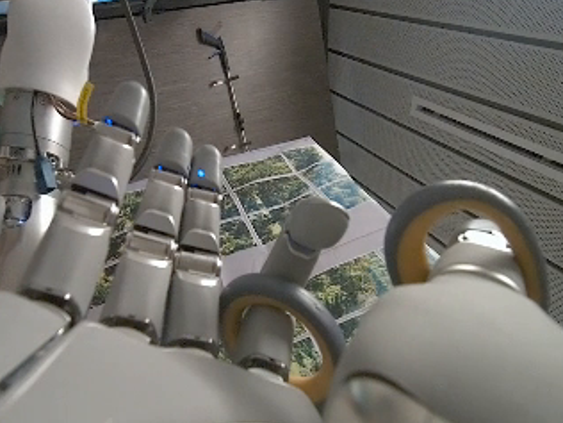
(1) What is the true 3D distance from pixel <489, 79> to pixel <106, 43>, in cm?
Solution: 157.4 cm.
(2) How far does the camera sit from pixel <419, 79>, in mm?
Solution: 1764 mm.
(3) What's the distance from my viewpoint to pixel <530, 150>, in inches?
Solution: 54.7 in.
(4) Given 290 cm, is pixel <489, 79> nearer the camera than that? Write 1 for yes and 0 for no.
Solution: 1
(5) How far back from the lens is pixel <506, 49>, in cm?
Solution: 140.0 cm.
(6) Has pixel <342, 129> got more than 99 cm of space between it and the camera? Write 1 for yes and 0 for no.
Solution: 1
